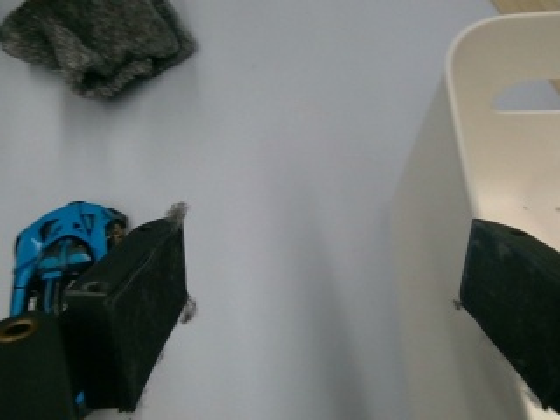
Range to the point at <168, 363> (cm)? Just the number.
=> 24.5
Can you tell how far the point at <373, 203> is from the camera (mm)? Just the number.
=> 289
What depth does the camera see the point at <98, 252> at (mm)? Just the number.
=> 254
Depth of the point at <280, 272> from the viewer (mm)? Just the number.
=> 269
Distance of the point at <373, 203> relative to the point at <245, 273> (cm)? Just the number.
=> 10.9
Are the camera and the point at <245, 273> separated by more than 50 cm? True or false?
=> false
